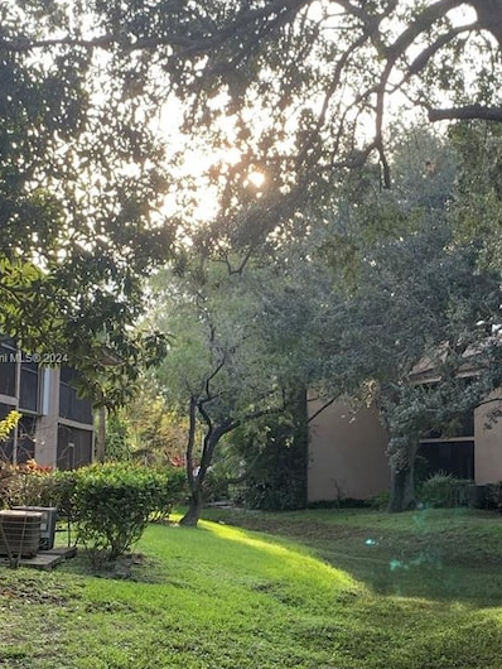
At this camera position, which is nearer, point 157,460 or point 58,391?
point 58,391

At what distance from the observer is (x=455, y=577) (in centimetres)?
1684

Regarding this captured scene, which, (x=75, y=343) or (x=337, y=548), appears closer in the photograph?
(x=75, y=343)

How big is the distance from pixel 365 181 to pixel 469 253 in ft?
30.4

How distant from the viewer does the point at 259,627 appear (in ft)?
31.1

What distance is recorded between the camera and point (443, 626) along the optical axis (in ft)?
36.5

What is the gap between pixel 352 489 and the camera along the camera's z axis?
3541cm

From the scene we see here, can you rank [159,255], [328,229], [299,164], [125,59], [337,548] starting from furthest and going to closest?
[337,548] > [328,229] > [299,164] > [125,59] > [159,255]

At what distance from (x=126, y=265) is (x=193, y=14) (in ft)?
13.9

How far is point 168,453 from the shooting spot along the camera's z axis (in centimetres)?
4283

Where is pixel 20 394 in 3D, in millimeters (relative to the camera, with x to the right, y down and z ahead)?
(-5263, 1381, 22061)

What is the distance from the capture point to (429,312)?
21641 mm

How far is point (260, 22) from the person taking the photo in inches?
380

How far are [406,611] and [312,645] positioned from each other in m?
3.51

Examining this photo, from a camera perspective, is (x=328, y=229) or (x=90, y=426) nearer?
(x=328, y=229)

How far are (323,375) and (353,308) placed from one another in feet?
7.45

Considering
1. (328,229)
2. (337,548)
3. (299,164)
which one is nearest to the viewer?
(299,164)

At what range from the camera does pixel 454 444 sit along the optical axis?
3140cm

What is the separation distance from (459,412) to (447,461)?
11.0 m

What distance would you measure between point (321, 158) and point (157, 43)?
3.32 metres

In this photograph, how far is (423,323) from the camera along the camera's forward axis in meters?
21.6

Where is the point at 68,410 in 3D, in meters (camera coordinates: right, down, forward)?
(-5.18, 2.18, 27.33)

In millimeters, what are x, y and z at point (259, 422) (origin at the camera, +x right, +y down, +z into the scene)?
(281, 2944, 31756)
